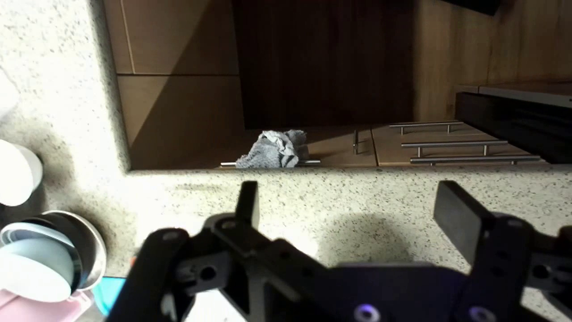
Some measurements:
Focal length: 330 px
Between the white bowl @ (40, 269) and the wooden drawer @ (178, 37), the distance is 61.1 centimetres.
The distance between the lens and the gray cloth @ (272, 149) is 63.6 centimetres.
